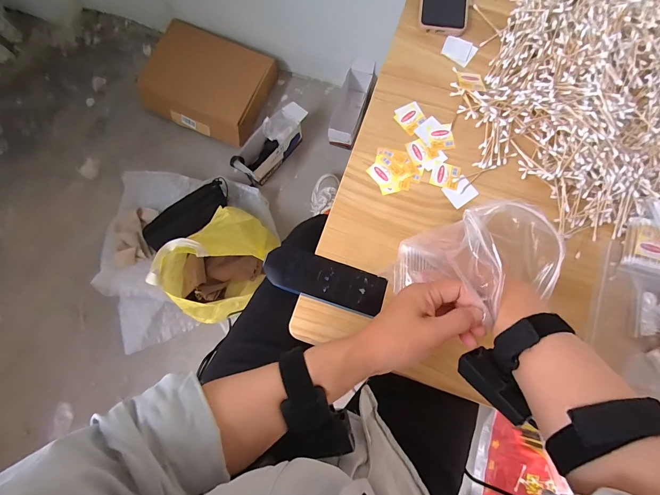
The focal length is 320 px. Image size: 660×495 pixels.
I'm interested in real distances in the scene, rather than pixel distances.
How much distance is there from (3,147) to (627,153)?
67.80 inches

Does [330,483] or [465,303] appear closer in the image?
[330,483]

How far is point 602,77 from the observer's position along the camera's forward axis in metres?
0.48

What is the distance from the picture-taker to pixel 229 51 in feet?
3.82

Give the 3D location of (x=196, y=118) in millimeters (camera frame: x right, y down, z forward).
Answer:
(-487, -471, 1153)

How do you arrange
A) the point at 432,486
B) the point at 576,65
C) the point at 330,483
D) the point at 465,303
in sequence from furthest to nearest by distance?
the point at 576,65 > the point at 432,486 > the point at 465,303 > the point at 330,483

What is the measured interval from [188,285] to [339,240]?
552mm

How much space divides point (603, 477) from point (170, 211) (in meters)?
1.06

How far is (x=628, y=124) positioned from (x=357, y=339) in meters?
0.59

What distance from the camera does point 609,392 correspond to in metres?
0.22

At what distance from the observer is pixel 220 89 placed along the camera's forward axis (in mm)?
1172

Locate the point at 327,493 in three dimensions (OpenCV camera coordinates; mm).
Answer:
(-1, 150, 192)

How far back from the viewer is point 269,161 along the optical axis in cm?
95.9

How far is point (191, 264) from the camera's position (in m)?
0.84

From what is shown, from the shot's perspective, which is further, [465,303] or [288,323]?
[288,323]

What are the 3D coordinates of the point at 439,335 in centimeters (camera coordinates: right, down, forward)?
(8.8, 7.0, 25.2)

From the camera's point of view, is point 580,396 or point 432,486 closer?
point 580,396

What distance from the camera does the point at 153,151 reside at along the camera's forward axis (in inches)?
45.40

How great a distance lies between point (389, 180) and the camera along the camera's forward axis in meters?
0.48

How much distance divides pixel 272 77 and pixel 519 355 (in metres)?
1.12

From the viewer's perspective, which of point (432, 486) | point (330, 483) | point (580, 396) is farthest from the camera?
point (432, 486)

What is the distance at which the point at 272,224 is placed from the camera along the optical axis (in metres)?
1.01

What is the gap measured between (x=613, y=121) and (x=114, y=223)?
120.4 cm
